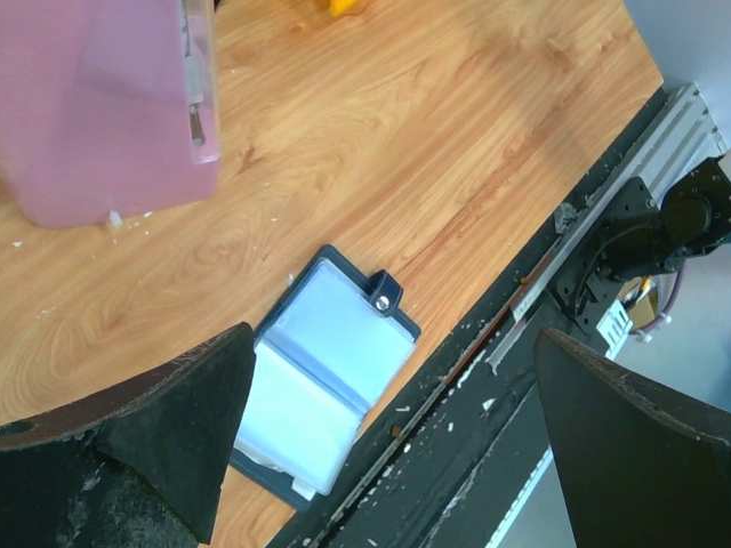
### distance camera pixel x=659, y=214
42.6 centimetres

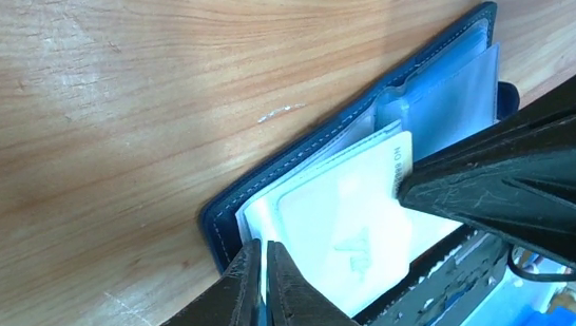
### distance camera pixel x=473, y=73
19.7 centimetres

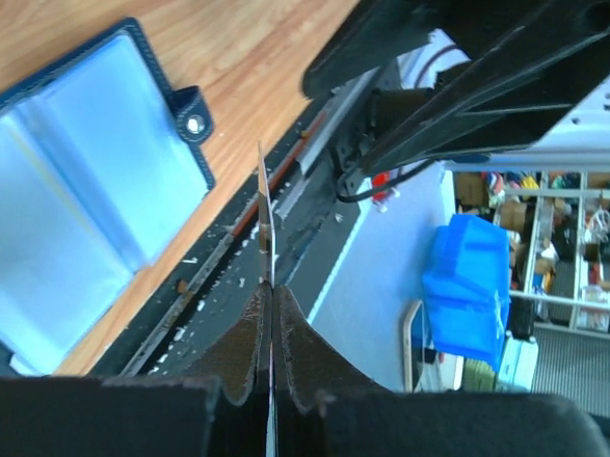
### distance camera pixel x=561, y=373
410.0 centimetres

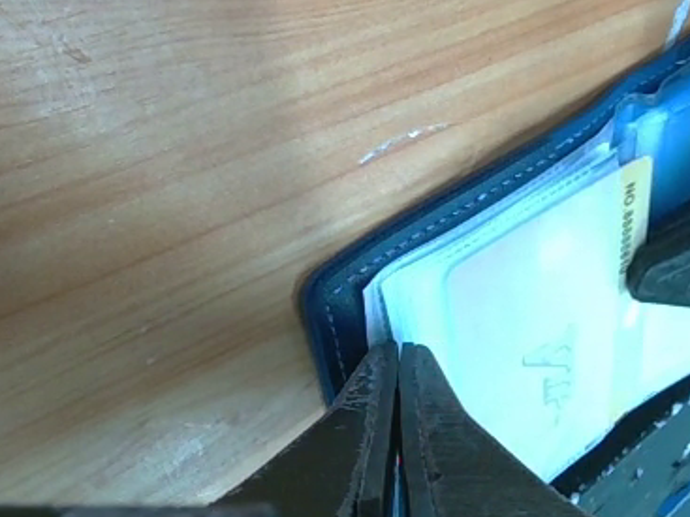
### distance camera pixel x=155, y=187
10.8 centimetres

